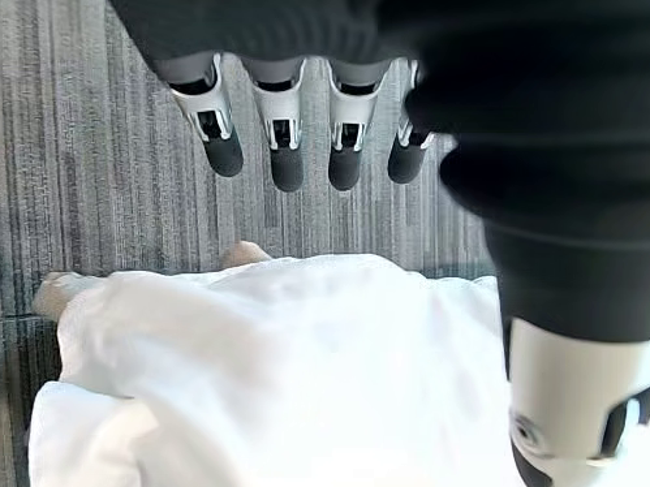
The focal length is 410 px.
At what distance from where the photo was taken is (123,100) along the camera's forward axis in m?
0.647

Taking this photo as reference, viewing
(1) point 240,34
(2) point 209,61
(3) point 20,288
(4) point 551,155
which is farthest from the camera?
(3) point 20,288

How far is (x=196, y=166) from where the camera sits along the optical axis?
69.2cm

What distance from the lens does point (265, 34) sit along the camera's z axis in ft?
0.233

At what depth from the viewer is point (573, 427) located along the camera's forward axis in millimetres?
69

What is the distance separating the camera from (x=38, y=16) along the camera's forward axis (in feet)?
1.989

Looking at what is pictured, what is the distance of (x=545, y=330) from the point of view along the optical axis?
6.5 cm

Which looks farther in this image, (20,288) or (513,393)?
(20,288)

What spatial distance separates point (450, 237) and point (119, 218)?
66.5 cm

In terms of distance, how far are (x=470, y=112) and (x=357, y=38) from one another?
0.077 ft

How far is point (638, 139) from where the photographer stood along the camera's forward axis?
4.6cm

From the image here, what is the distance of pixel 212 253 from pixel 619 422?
0.675 meters

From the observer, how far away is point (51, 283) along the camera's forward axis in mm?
521

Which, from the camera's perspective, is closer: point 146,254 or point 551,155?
point 551,155

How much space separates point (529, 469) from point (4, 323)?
0.664 meters

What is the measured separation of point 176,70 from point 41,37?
652 mm

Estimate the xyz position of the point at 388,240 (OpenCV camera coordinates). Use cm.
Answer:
(13.6, -0.6, 85.7)

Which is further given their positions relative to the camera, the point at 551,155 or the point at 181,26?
the point at 181,26

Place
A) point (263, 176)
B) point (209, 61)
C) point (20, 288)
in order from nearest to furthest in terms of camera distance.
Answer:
point (209, 61) < point (20, 288) < point (263, 176)

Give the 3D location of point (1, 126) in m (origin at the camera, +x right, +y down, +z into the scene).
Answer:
(-0.430, -0.154, 0.578)

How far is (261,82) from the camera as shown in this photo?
0.458 ft

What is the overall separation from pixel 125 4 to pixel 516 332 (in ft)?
0.283

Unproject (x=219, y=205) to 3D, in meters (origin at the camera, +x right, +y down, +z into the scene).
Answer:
(-0.178, -0.064, 0.707)
